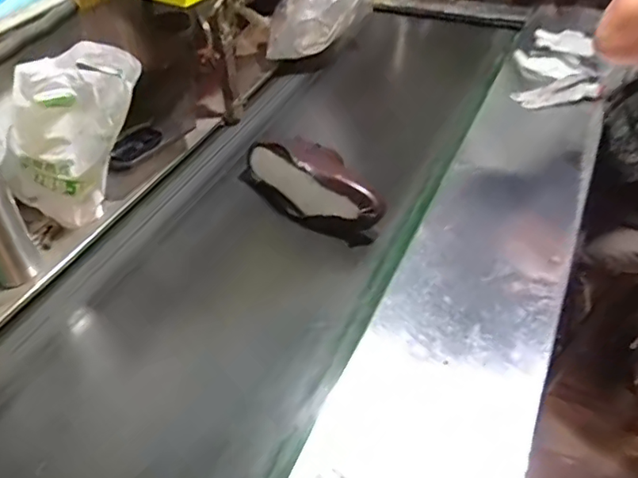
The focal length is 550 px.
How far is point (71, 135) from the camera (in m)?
0.785
